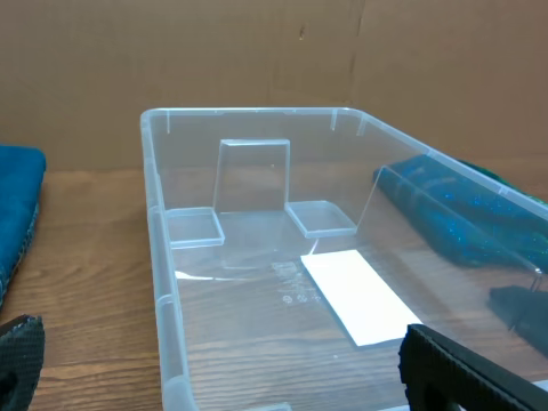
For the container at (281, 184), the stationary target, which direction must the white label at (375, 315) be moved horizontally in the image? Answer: left
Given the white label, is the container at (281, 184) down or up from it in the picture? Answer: up
